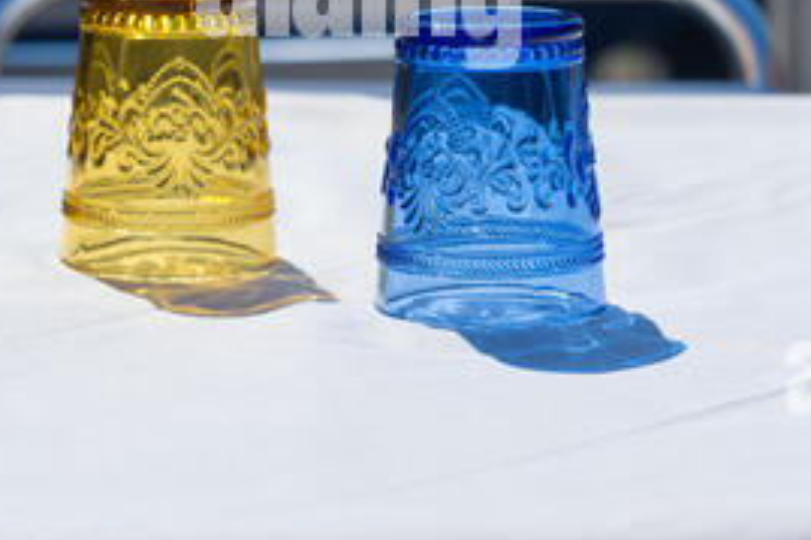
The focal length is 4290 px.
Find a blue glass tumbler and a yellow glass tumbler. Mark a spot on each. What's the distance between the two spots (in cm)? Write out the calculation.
Blue glass tumbler: pixel (489, 173), depth ≈ 155.0 cm
Yellow glass tumbler: pixel (170, 137), depth ≈ 159.7 cm
Difference in the image plane ≈ 11.8 cm
Depth difference = 159.7 - 155.0 = 4.7 cm
Total distance = sqrt(difference in the image plane^2 + depth difference^2) = sqrt(11.8^2 + 4.7^2) = 12.7 cm
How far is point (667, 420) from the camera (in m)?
1.450
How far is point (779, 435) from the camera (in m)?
1.434
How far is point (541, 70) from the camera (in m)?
1.540
